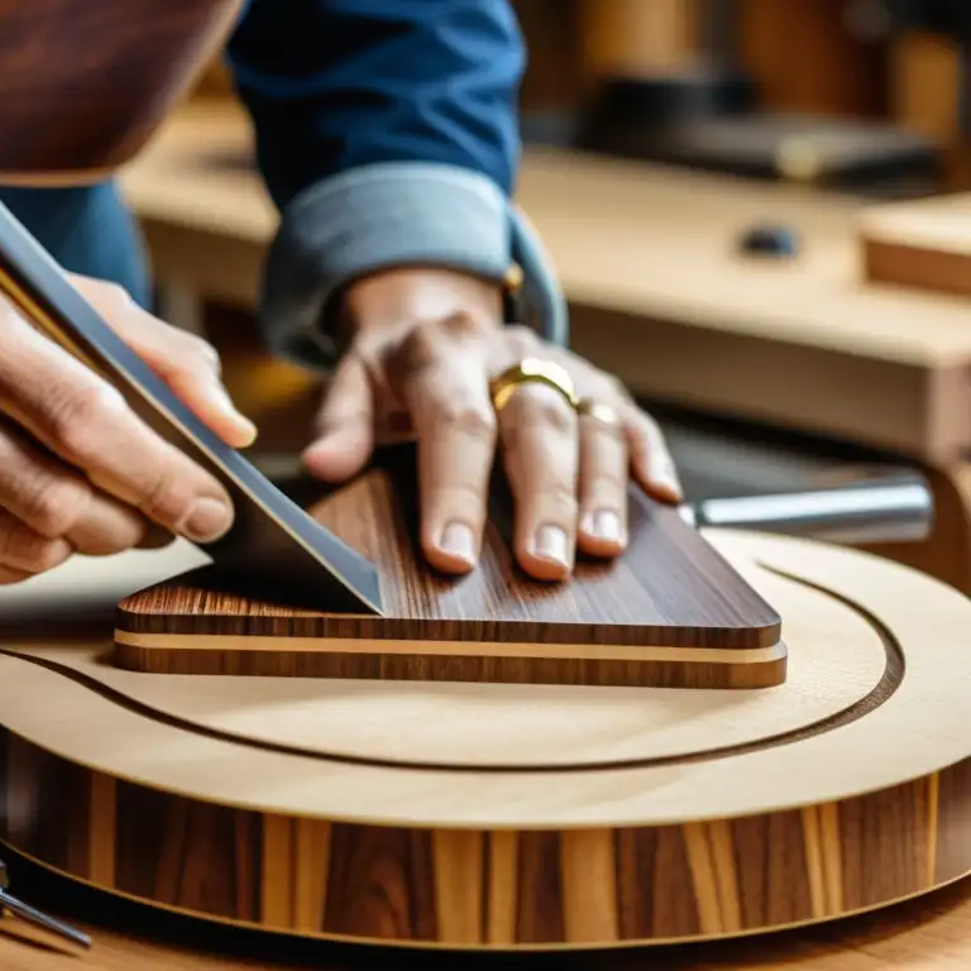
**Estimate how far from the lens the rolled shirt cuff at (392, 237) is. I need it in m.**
about 1.313 metres

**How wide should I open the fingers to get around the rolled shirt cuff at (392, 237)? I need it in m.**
about 0.119 metres

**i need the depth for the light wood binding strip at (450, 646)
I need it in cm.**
about 95.7 centimetres

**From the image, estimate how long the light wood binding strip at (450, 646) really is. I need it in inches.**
about 8.4 inches

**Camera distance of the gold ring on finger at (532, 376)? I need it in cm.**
about 113.9 centimetres

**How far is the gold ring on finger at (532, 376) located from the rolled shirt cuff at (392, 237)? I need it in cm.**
about 19.3 centimetres

